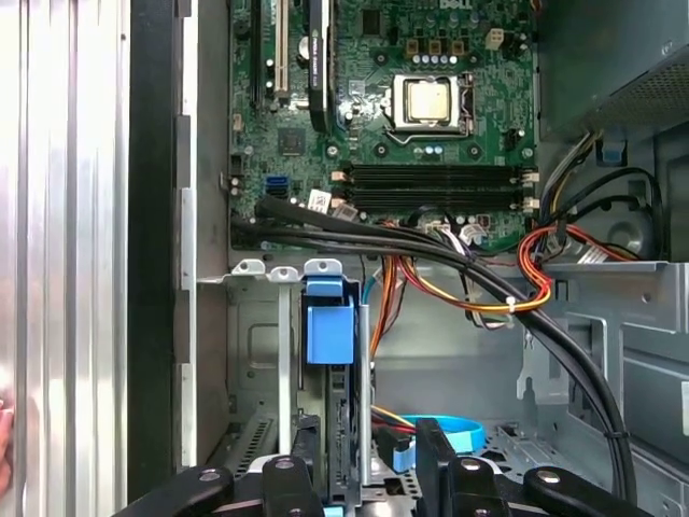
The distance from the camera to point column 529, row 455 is 30 cm.
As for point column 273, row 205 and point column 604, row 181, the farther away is point column 604, row 181.
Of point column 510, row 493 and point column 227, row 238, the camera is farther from point column 227, row 238.
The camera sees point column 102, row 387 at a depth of 35 cm.
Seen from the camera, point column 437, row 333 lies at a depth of 35 cm.
